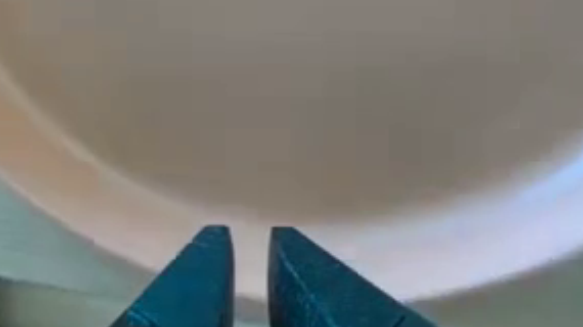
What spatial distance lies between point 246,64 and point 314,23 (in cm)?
1.6

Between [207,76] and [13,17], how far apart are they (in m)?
0.044

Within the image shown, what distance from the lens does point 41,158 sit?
0.138 metres

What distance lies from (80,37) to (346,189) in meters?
0.066

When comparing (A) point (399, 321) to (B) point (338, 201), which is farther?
(B) point (338, 201)

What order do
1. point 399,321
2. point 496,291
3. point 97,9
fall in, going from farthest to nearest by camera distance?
point 496,291, point 97,9, point 399,321

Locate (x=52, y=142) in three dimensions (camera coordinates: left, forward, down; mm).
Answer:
(53, 140, -5)

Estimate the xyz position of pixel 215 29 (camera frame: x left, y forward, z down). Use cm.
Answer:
(1.6, 13.9, -2.8)

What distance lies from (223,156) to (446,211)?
0.049 m

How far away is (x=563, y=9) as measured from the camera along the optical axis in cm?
14.1

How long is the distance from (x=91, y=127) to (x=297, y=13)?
51 mm

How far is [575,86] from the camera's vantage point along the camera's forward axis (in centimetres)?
14.4

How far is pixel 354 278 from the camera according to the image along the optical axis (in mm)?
86

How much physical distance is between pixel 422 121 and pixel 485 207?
0.88 inches

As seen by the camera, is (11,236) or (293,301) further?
(11,236)

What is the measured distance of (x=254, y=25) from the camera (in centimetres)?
13.9

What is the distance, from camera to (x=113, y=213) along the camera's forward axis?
0.462 feet

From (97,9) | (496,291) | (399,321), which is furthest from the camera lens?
(496,291)

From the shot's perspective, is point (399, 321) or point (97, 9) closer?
point (399, 321)

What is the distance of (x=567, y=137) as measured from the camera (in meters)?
0.145

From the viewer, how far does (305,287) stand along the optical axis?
83mm

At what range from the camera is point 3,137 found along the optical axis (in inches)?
5.28

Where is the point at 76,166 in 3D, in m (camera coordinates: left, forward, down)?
(0.047, 0.141, 0.001)
